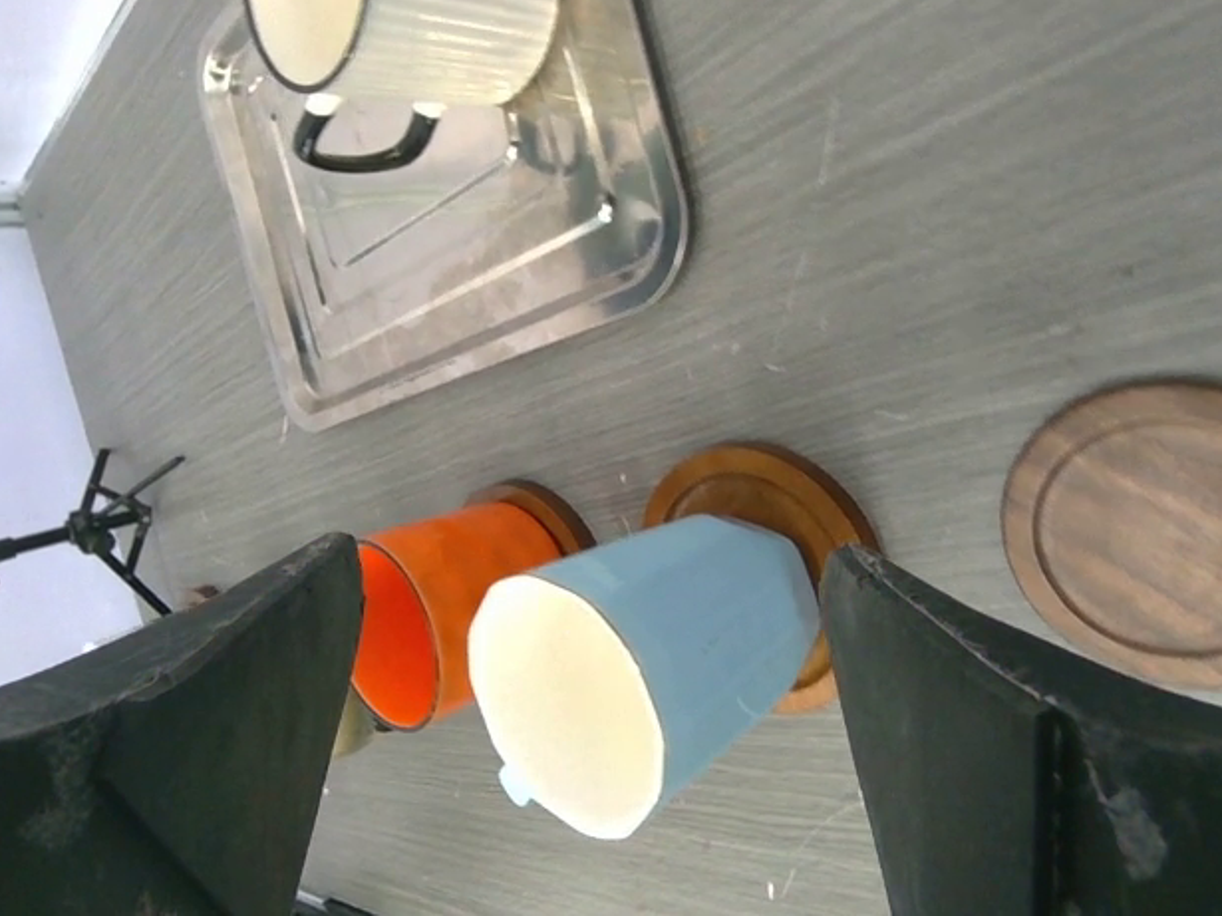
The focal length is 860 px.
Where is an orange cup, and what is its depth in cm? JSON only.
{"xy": [434, 563], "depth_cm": 36.3}
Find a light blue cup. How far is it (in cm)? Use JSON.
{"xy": [638, 642], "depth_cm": 23.9}
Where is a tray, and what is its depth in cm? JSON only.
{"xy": [452, 261], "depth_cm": 43.6}
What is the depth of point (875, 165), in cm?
28.3
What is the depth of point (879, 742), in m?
0.117
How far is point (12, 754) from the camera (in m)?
0.062
